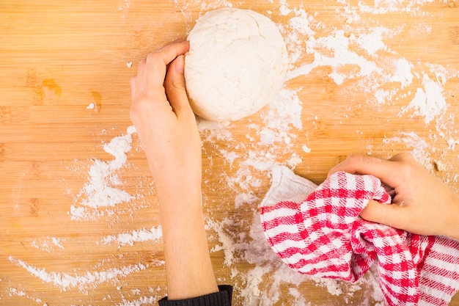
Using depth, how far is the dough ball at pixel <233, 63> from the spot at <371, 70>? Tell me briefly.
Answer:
Close to 24.9 centimeters.
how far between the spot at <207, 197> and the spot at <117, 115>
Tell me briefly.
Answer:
Estimated: 19.3 centimeters.
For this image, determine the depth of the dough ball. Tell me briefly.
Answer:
The depth is 74.4 centimeters.
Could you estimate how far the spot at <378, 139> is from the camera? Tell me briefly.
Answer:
The camera is 85.5 centimeters from the spot at <378, 139>.
